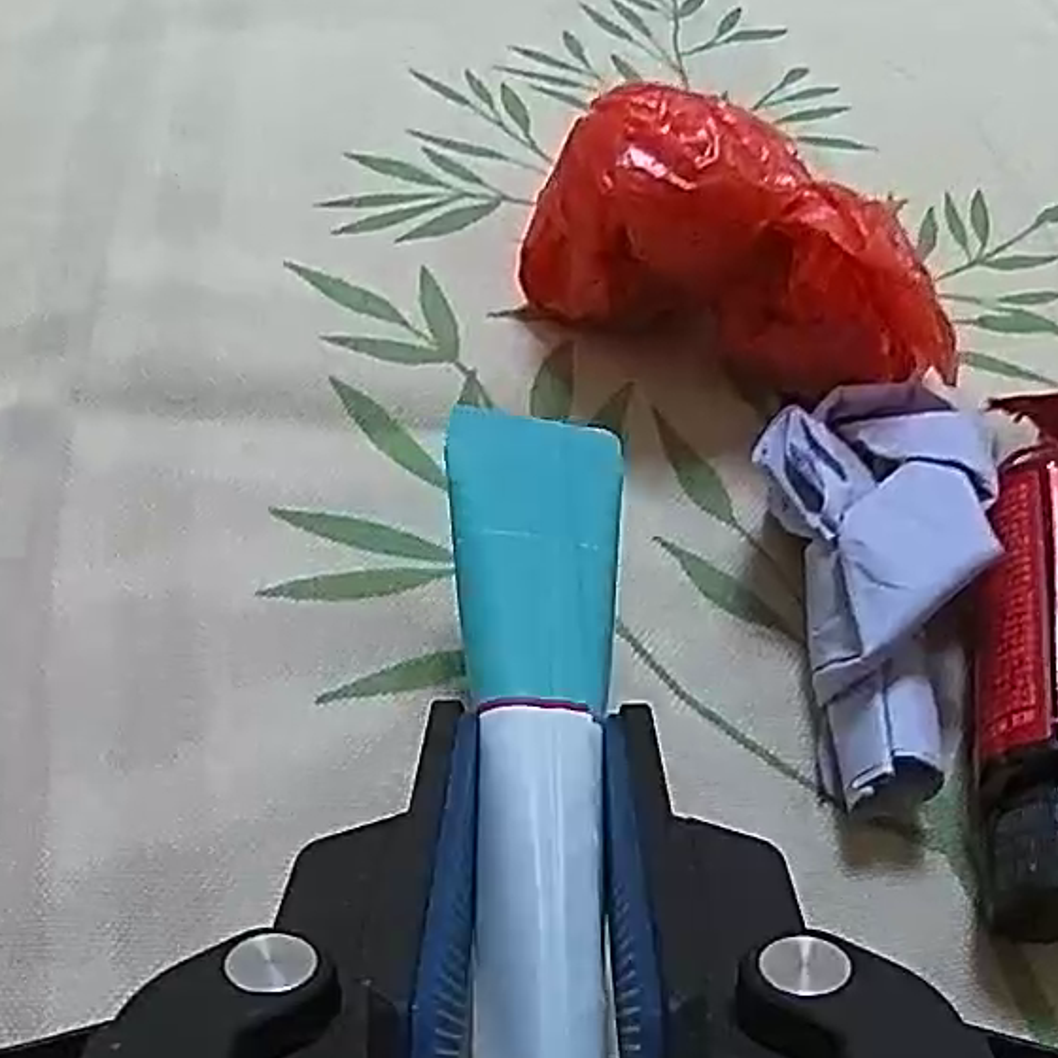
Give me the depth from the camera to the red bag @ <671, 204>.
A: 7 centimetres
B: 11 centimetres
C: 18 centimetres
C
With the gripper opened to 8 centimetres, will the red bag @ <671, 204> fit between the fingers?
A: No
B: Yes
B
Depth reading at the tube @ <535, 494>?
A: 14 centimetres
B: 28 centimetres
A
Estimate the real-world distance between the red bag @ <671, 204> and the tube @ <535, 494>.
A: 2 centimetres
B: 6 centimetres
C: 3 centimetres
B
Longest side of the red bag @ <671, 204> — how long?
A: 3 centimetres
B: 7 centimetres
B
